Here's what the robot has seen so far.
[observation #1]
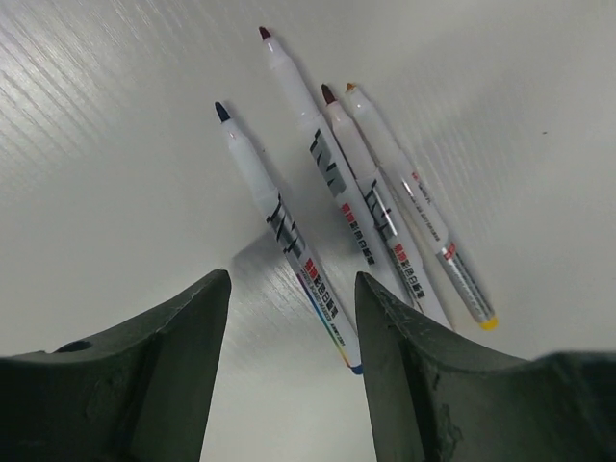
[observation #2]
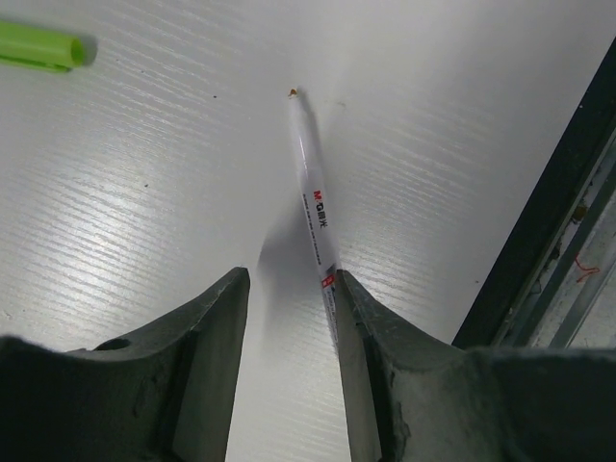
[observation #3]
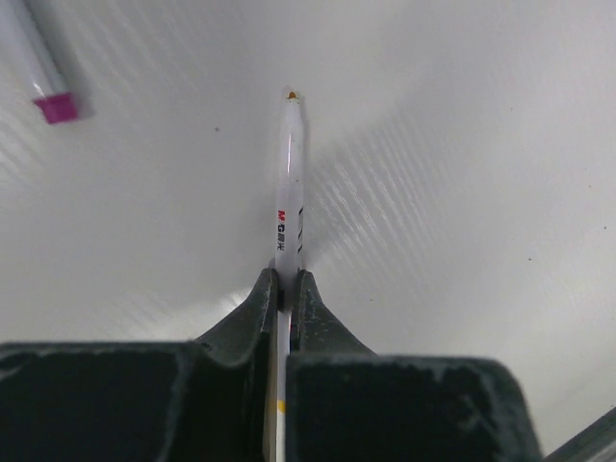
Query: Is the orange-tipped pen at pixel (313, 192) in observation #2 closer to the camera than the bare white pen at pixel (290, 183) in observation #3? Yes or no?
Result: No
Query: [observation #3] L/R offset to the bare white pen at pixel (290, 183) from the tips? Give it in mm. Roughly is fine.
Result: left by 7
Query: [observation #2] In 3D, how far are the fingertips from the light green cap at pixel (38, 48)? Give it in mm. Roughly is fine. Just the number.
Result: 131
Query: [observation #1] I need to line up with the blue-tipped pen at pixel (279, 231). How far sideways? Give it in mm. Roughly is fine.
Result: left by 12
